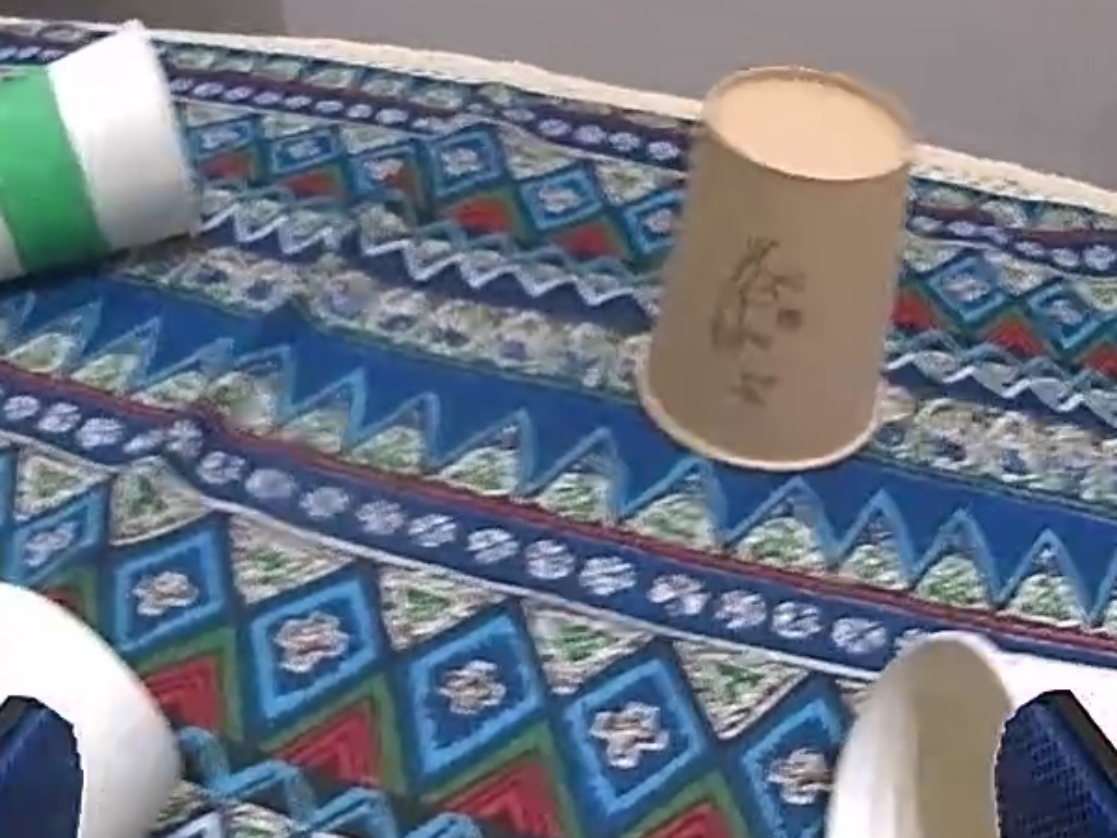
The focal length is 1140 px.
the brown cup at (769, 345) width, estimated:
55 millimetres
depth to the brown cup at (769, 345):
271 millimetres
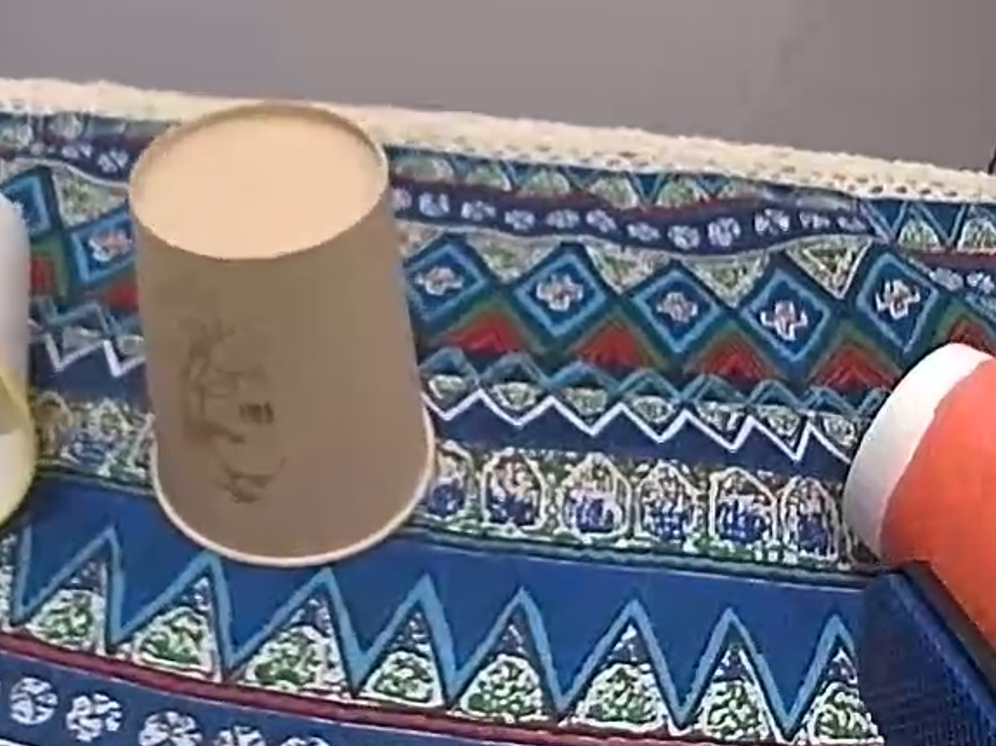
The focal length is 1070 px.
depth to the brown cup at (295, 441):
216 millimetres
